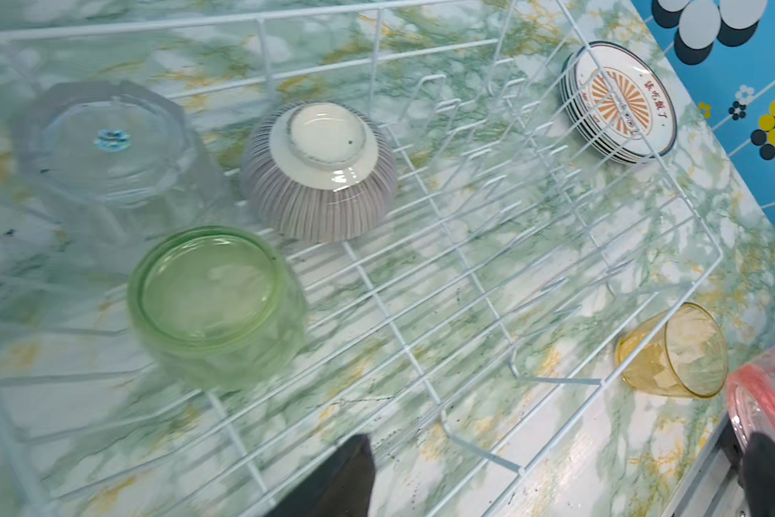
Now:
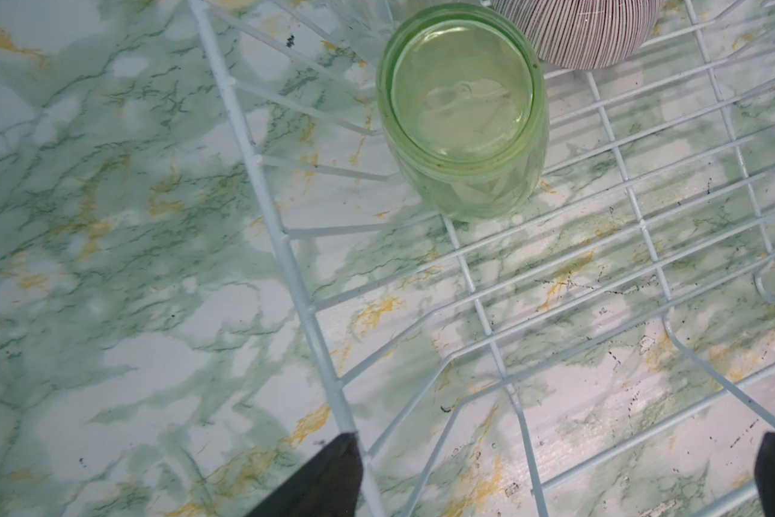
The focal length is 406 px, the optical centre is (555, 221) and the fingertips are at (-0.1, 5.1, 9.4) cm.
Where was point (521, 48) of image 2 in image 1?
[263, 247]
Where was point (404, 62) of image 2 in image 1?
[155, 275]
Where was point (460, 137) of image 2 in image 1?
[211, 319]
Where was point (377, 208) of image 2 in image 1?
[119, 383]
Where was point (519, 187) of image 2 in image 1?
[276, 346]
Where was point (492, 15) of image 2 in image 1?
[236, 229]
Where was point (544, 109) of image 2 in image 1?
[294, 282]
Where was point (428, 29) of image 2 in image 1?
[177, 247]
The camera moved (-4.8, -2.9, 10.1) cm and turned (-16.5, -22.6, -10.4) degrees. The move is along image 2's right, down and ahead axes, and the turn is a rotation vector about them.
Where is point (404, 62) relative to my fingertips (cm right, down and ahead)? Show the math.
Same point in image 1: (155, 275)
Lens distortion: small, but non-square pixels can throw off triangulation
Estimated depth ≈ 14.5 cm
Right of the camera ≈ -5.4 cm
Down from the camera ≈ -5.3 cm
From the fingertips = (right, down, depth) - fingertips = (-5.4, -5.3, 14.5) - (-0.1, 5.1, 9.4) = (-5.3, -10.4, 5.1) cm
Between the fingers? no
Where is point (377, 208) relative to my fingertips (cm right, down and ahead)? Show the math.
Same point in image 1: (119, 383)
Lens distortion: small, but non-square pixels can throw off triangulation
Estimated depth ≈ 25.1 cm
Right of the camera = (x - centre x) * depth / focal length = (377 - 555) * 25.1 / 406 = -11.0 cm
Down from the camera = (y - centre y) * depth / focal length = (208 - 221) * 25.1 / 406 = -0.8 cm
From the fingertips = (right, down, depth) - fingertips = (-11.0, -0.8, 25.1) - (-0.1, 5.1, 9.4) = (-10.9, -5.9, 15.7) cm
Between the fingers? no
